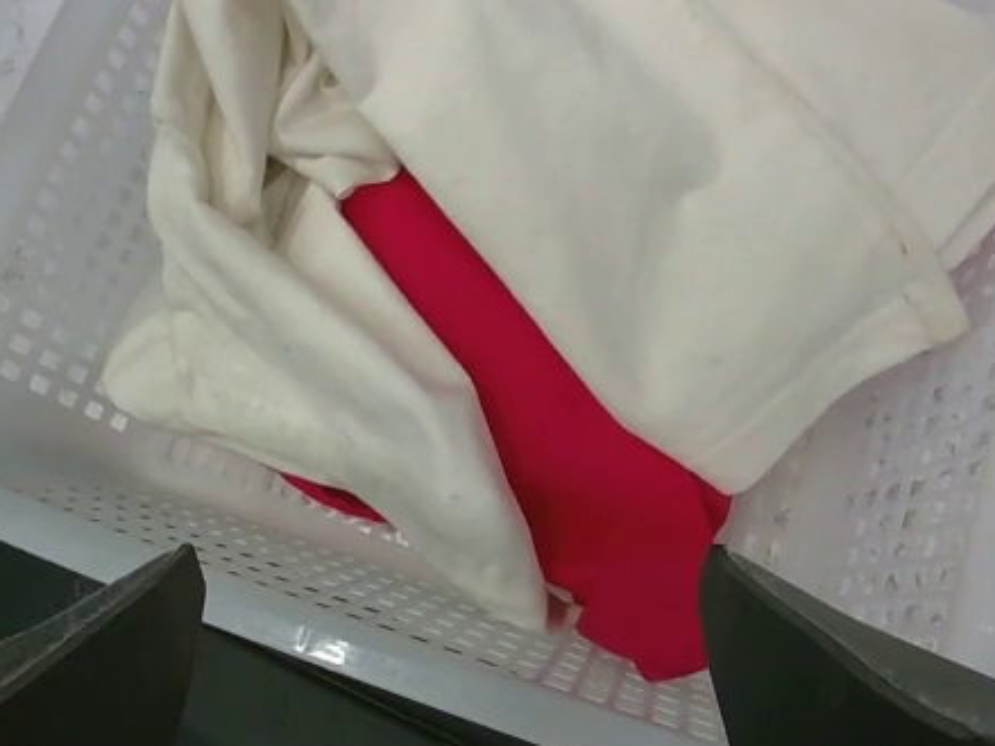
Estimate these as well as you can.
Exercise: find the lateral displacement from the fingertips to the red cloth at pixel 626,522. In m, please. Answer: Right 0.059 m.
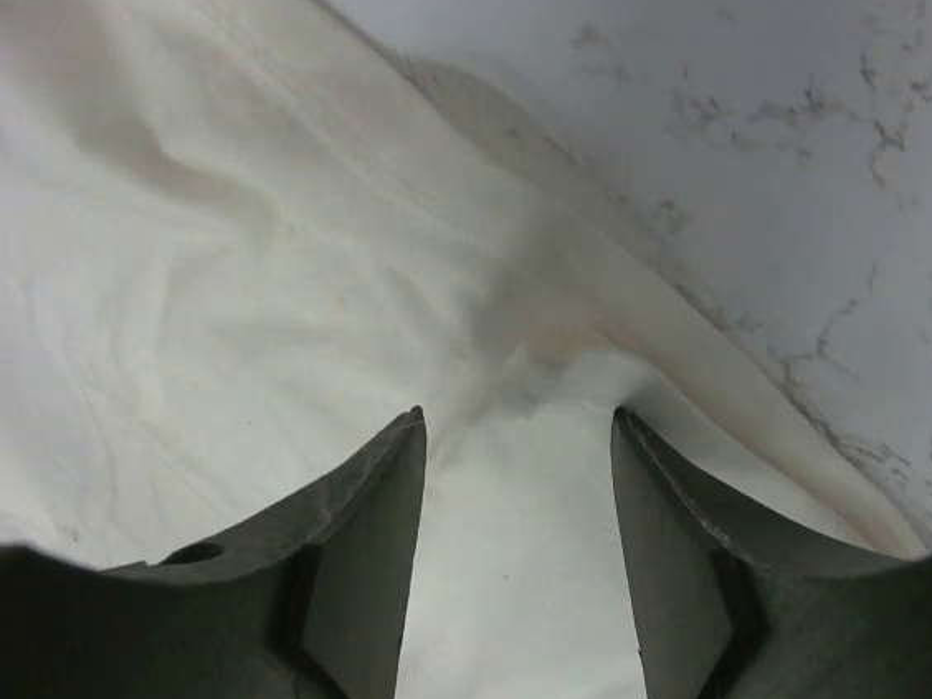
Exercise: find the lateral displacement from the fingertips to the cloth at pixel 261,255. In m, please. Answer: Left 0.071 m.
